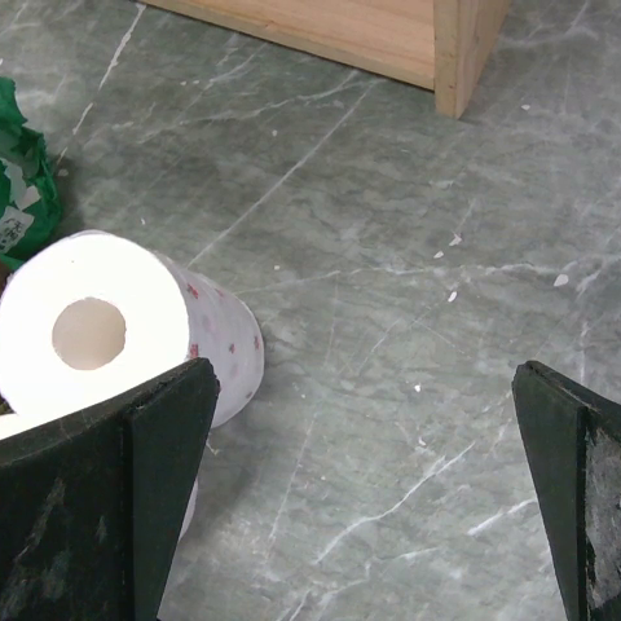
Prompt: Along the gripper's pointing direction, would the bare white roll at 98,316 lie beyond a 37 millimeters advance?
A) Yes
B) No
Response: A

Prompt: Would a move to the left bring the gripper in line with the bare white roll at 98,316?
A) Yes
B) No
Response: A

